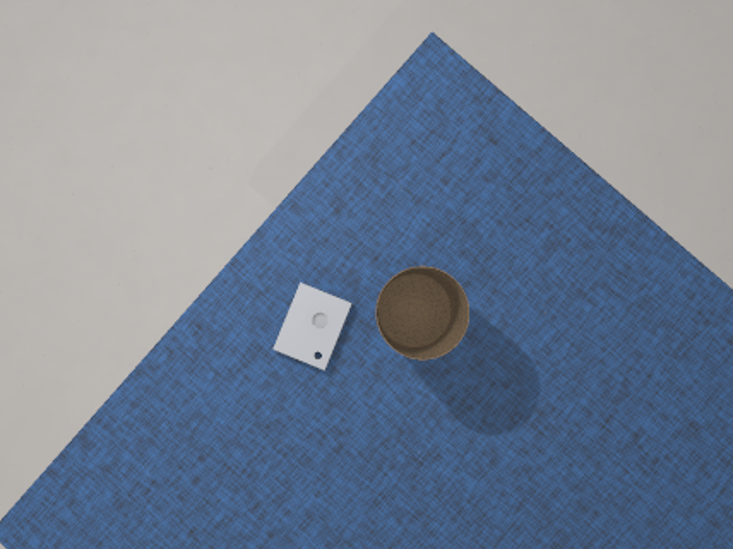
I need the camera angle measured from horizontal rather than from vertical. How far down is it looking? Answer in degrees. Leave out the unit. 88
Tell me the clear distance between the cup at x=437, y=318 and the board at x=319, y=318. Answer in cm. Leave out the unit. 2.8
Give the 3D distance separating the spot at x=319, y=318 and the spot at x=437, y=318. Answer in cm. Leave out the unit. 13.5
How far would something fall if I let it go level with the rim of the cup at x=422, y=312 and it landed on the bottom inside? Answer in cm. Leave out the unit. 14.1
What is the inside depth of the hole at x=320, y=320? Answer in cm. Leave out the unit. 0.4
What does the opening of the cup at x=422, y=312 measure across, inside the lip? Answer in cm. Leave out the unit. 8.9
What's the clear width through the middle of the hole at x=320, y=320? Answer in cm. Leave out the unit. 1.8
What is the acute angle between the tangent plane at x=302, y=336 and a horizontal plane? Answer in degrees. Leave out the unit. 0
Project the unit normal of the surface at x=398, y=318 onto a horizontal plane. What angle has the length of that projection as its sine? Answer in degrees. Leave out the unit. 0
